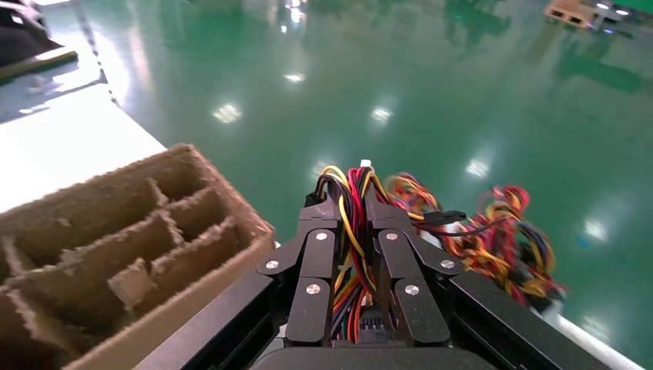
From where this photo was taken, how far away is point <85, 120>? 103.5 cm
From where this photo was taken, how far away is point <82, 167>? 90.9 cm
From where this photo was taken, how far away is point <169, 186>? 62.6 cm
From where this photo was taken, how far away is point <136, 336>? 39.5 cm
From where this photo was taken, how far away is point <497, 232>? 38.8 cm
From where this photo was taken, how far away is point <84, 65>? 171.3 cm
